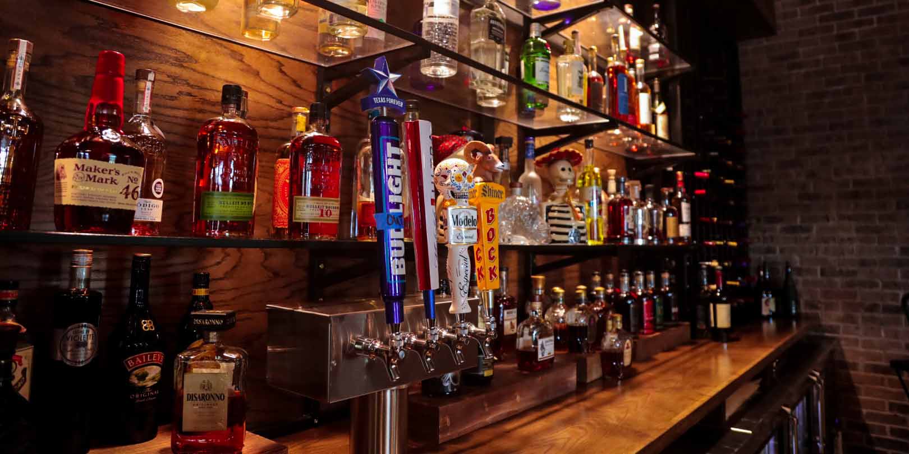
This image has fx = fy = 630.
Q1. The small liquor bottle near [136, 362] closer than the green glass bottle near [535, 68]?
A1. yes

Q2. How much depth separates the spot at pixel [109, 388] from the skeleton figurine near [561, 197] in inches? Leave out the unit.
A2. 38.6

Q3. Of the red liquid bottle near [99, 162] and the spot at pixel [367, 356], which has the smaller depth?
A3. red liquid bottle near [99, 162]

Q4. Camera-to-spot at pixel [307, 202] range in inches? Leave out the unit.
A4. 41.4

